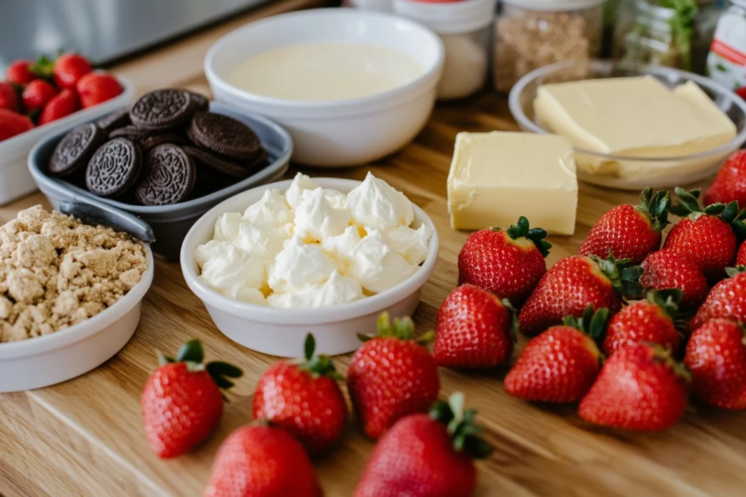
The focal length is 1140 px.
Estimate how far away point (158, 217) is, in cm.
61.8
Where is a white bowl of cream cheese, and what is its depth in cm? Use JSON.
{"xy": [309, 264], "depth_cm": 55.1}
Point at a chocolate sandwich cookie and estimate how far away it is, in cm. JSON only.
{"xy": [224, 135], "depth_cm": 64.5}
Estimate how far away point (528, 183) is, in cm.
63.9
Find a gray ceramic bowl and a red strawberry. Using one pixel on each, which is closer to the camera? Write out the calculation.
Gray ceramic bowl: at (178, 212), depth: about 61.8 cm
Red strawberry: at (578, 289), depth: about 54.5 cm
Comparison: 54.5 < 61.8
Closer: red strawberry
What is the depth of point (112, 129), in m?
0.663
